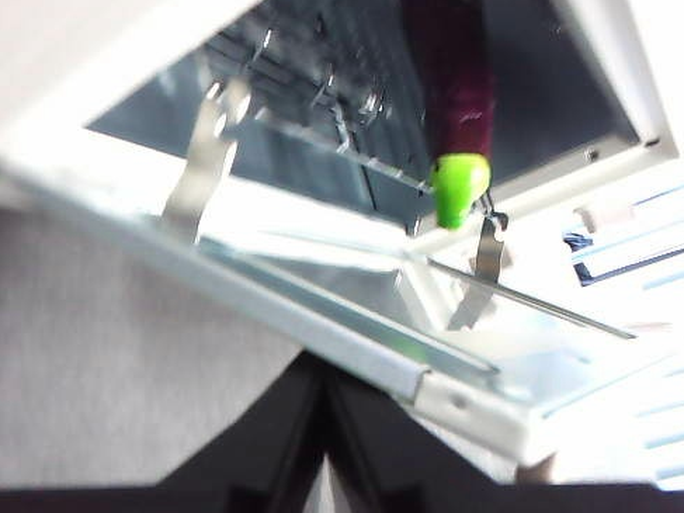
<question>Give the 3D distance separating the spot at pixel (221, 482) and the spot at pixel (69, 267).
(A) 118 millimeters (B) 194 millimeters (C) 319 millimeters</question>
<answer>(B)</answer>
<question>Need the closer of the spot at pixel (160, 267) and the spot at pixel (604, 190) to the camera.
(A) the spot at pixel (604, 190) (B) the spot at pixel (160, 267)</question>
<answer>(B)</answer>
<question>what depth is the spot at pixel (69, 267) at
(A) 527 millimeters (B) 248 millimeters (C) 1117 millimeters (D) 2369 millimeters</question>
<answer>(B)</answer>
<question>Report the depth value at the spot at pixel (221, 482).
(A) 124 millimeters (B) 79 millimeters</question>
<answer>(B)</answer>
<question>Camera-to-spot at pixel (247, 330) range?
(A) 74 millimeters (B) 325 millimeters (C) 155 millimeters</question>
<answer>(B)</answer>
